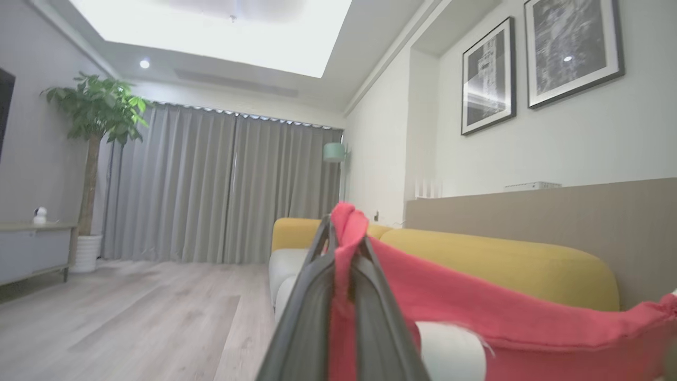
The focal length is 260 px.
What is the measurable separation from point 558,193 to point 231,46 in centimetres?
311.7

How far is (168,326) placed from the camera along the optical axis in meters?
1.51

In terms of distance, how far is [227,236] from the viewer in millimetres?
3430

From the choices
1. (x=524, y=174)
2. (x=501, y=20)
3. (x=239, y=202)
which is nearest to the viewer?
(x=524, y=174)

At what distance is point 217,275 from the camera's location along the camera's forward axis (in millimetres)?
2755

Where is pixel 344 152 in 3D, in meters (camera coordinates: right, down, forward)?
(0.078, -0.654, 3.361)

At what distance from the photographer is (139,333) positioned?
1.39m

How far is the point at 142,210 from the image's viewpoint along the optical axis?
3199 millimetres

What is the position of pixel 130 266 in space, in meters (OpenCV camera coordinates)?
(-2.302, 0.711, 2.799)

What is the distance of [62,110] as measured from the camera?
7.386 ft

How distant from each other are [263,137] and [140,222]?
188.3 cm

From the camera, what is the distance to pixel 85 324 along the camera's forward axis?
1410 mm

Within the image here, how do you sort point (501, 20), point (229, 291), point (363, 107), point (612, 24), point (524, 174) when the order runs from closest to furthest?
point (612, 24) < point (524, 174) < point (501, 20) < point (229, 291) < point (363, 107)

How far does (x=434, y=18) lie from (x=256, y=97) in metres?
2.53

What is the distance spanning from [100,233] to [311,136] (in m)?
2.88

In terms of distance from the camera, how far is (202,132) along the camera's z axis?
11.198 feet

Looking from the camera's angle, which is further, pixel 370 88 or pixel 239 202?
pixel 239 202

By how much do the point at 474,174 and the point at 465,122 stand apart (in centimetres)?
38.5

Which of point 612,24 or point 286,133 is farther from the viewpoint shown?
point 286,133

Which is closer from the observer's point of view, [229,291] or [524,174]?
[524,174]

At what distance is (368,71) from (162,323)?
290.8cm

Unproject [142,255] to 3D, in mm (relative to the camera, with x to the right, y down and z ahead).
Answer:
(-2453, 657, 3173)

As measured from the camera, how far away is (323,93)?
3.41 m
